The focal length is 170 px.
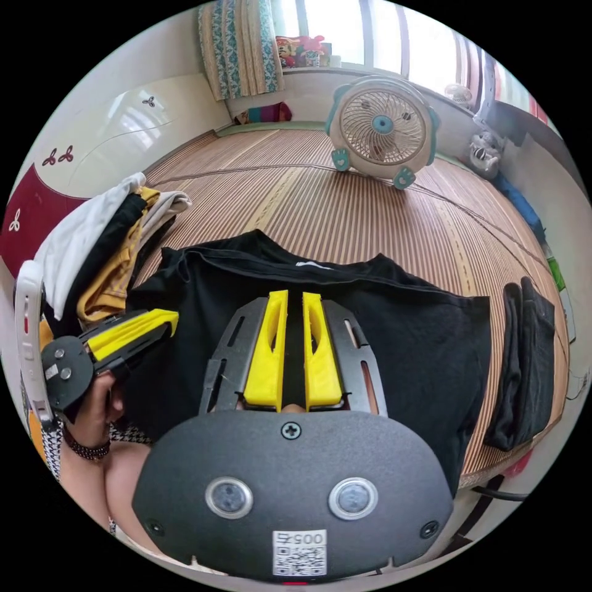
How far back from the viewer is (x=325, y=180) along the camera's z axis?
47.4cm

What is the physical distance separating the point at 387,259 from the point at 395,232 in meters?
0.121

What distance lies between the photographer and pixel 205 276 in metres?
0.296

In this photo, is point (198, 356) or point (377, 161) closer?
point (198, 356)

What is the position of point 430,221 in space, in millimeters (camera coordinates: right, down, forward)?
(381, -225, 383)

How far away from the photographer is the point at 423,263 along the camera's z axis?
0.319 meters

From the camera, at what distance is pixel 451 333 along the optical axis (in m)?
0.237

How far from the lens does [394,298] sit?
27.6cm

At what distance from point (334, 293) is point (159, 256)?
0.461 metres

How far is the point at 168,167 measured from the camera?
2.600 ft

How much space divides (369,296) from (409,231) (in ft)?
0.790

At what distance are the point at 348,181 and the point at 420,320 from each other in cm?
47.3

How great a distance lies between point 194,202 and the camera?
48.4cm

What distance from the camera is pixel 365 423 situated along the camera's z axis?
4.6 centimetres

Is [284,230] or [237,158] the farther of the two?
[237,158]

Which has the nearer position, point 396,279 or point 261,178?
point 396,279

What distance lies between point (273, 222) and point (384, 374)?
1.265ft

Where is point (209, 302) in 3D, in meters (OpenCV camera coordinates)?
(-0.156, 0.006, 0.280)

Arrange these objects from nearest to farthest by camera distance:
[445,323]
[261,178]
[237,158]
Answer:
[445,323] → [261,178] → [237,158]

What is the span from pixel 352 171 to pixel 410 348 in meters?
0.615

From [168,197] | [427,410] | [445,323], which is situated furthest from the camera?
[168,197]

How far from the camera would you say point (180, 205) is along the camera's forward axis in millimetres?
385

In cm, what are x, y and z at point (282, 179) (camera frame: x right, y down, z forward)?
(-5.4, -39.2, 48.5)
